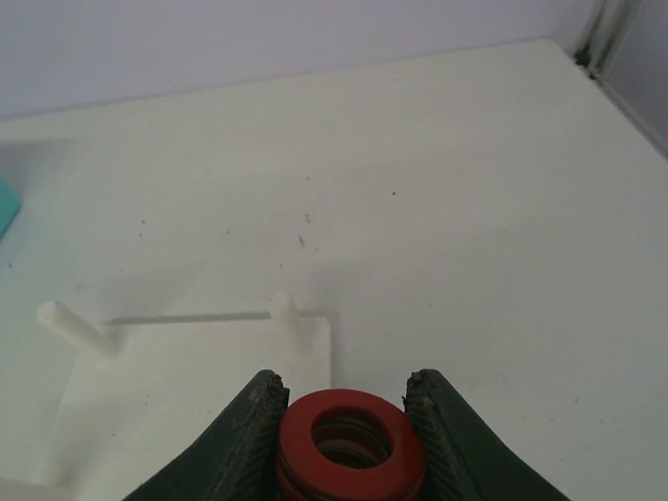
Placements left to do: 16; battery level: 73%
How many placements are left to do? 16 placements
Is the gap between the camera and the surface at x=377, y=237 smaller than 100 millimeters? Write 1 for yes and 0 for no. 0
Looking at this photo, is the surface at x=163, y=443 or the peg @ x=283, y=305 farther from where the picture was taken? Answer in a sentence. That would be the peg @ x=283, y=305.
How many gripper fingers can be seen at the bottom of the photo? Two gripper fingers can be seen.
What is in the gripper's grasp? A round red object with a hole in it is in the gripper's grasp.
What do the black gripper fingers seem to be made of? They seem to be made of plastic or rubber.
